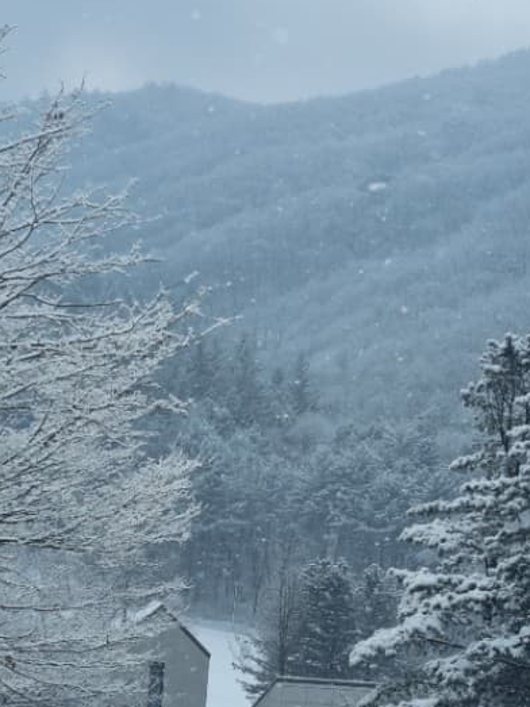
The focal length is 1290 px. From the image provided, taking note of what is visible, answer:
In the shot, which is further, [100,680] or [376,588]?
[376,588]

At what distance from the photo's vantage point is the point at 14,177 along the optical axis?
10.1 m

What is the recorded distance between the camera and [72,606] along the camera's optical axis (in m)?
12.0

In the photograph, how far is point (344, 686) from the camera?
54196 millimetres

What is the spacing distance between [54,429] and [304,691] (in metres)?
46.3

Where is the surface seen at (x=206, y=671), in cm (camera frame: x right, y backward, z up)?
(-264, -5725, -1426)

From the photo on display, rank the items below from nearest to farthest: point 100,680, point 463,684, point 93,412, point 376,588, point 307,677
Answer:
point 93,412 → point 100,680 → point 463,684 → point 307,677 → point 376,588

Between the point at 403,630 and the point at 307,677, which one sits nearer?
the point at 403,630

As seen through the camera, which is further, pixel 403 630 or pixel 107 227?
pixel 403 630

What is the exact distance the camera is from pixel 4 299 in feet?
32.2

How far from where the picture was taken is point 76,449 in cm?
961

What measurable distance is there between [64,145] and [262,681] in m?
63.1

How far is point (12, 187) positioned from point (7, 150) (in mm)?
344

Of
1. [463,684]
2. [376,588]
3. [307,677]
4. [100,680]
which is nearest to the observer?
[100,680]

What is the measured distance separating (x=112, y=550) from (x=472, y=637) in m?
17.2

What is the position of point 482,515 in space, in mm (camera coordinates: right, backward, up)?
(3665, -21666, -2743)

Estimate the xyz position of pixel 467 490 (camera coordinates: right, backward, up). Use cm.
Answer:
(347, -2207, -235)

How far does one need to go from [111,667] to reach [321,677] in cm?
5092

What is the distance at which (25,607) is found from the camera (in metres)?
10.2

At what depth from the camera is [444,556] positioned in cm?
2416

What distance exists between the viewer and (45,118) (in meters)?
10.4

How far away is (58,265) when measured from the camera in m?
9.99

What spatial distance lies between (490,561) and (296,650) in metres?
46.1
